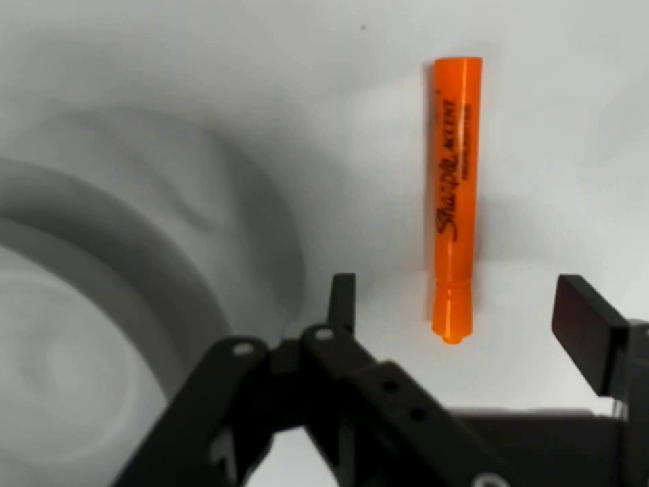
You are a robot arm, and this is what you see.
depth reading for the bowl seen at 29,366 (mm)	225
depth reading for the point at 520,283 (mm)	220
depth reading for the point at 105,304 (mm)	166
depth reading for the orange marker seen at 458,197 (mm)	194
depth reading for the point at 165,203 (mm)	210
